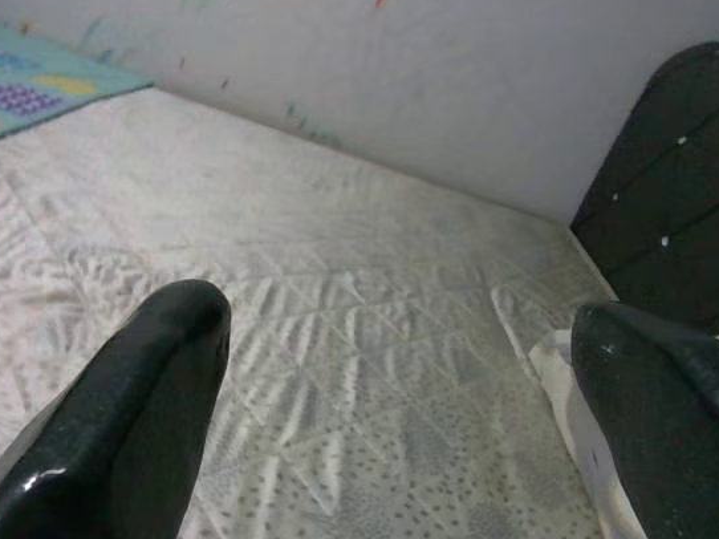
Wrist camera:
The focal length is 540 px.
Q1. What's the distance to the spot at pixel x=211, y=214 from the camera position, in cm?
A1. 91.5 centimetres from the camera.

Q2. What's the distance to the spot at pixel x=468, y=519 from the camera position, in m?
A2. About 0.539 metres from the camera.

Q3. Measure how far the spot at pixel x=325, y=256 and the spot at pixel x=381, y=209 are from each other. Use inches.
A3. It comes to 11.8 inches.

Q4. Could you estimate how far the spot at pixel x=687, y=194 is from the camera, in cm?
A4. It's roughly 103.2 centimetres from the lens.

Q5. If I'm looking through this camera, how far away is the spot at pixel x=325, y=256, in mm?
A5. The spot at pixel x=325, y=256 sits about 911 millimetres away.

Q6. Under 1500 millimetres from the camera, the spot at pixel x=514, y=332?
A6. Yep.

